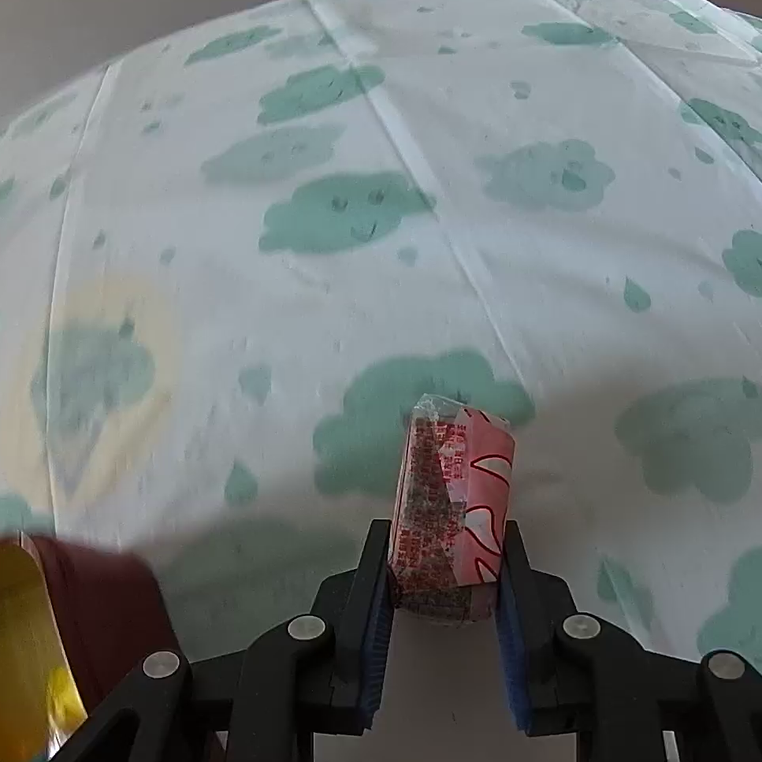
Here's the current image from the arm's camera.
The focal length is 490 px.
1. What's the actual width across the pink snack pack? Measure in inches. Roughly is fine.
1 in
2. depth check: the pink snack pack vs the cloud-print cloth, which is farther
the cloud-print cloth
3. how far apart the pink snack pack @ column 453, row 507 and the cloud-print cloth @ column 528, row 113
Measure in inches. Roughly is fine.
8 in
